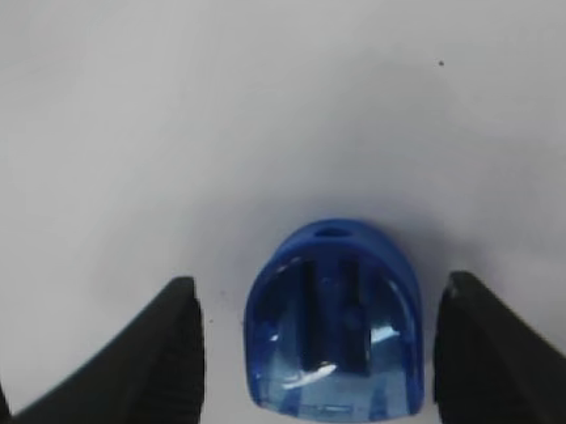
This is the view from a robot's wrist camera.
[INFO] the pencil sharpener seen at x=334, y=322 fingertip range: 1.3 cm
